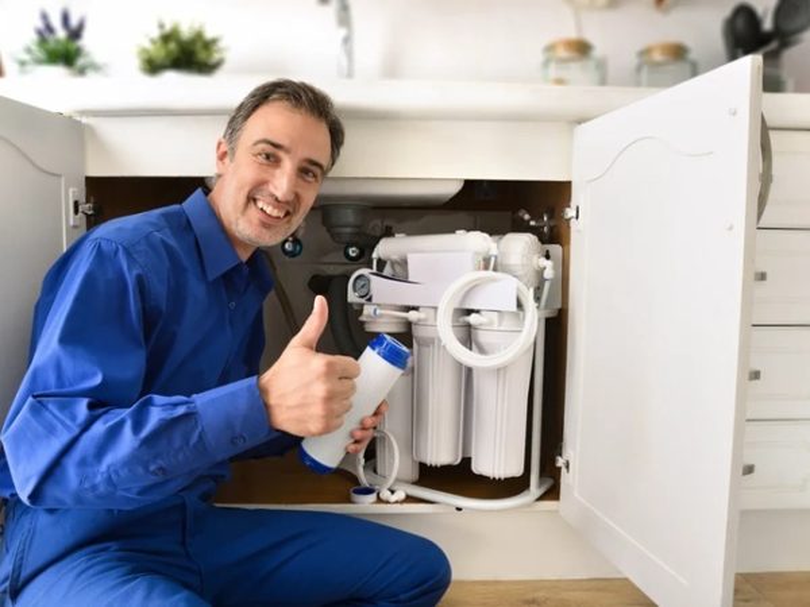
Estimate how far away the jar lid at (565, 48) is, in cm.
137.6
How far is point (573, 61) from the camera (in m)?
1.383
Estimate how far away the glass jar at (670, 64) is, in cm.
139.3
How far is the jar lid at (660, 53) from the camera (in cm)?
138.9
